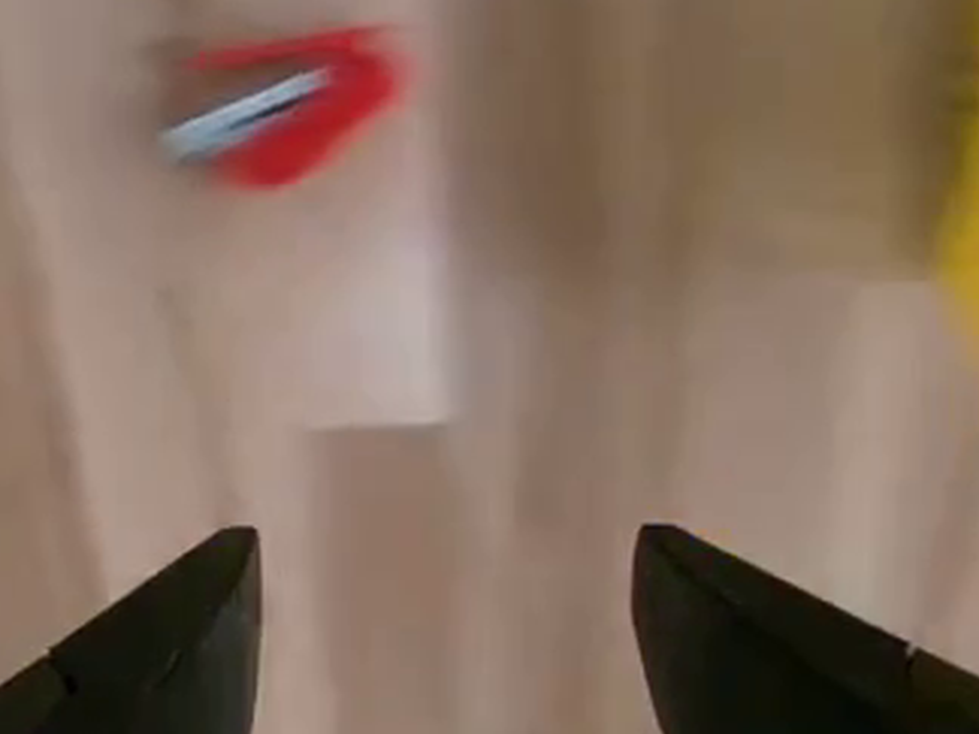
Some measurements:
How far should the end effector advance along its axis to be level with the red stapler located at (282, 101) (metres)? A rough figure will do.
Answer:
approx. 0.11 meters
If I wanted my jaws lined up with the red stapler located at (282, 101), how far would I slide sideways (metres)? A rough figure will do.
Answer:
0.03 meters to the left
